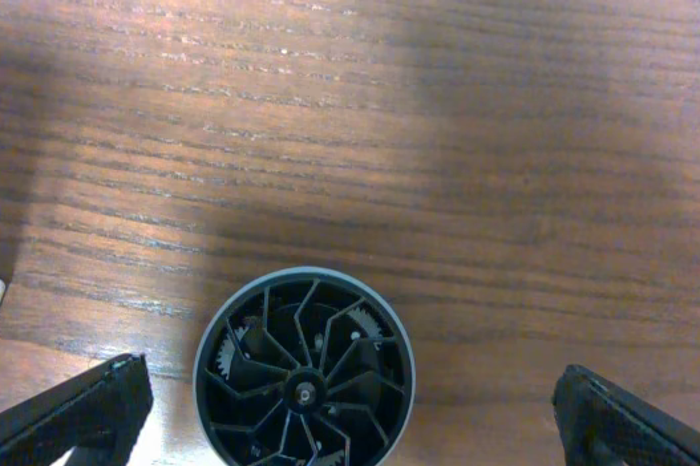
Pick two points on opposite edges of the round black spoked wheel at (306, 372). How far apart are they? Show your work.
Actual size ≈ 5.0 cm
Opposite edges: (194, 372), (413, 372)
Size in pixels = 413 − 194 = 219 px
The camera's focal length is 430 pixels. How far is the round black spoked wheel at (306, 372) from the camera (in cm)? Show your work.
Distance from the camera = focal length × actual size / size in pixels = 430 × 5.0 / 219 = 9.8 cm
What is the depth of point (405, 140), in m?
0.133
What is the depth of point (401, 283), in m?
0.128
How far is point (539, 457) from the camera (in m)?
0.125
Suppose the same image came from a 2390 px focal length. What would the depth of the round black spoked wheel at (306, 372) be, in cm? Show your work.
Distance from the camera = focal length × actual size / size in pixels = 2390 × 5.0 / 219 = 54.6 cm
